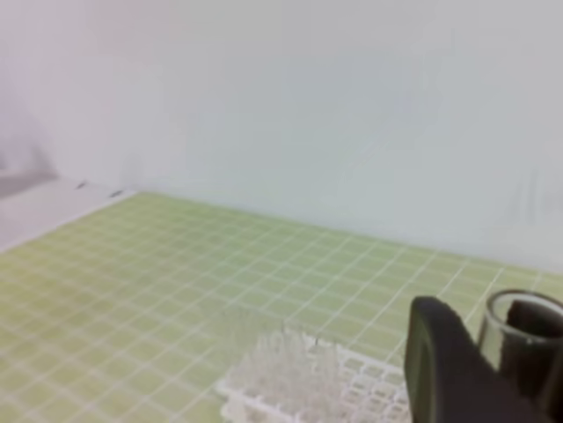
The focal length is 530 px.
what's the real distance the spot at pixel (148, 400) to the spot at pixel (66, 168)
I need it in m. 0.985 metres.
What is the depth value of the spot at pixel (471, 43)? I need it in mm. 679 millimetres.
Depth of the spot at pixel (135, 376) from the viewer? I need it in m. 0.612 metres.
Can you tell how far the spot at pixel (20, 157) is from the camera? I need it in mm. 1527 millimetres.
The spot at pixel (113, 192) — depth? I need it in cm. 126.7 centimetres.
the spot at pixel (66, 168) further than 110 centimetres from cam Yep.
